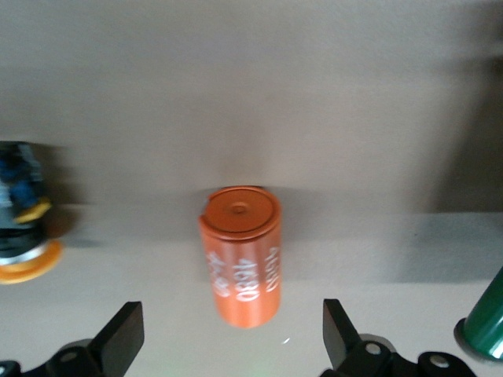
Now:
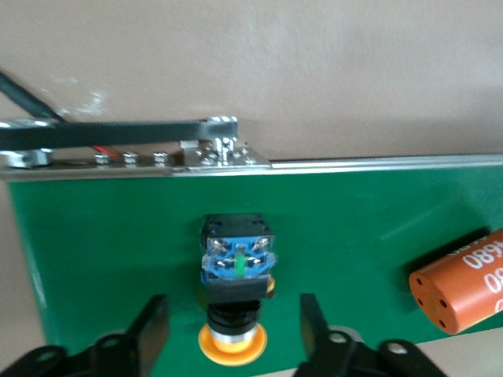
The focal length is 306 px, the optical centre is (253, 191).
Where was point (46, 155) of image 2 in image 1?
out of view
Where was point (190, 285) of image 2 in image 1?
out of view
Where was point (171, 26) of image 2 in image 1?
out of view
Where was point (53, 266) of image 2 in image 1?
out of view
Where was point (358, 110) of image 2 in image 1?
out of view
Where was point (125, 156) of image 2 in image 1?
out of view
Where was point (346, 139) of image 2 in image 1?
out of view
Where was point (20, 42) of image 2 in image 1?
out of view
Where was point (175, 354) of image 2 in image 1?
out of view
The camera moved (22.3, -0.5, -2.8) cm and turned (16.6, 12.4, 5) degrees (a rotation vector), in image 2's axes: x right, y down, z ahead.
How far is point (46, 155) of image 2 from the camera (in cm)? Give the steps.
In image 1: out of view, so can't triangulate
Depth by eye ≈ 14.7 cm
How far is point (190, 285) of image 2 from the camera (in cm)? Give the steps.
In image 1: out of view, so can't triangulate
Depth by eye ≈ 18.2 cm
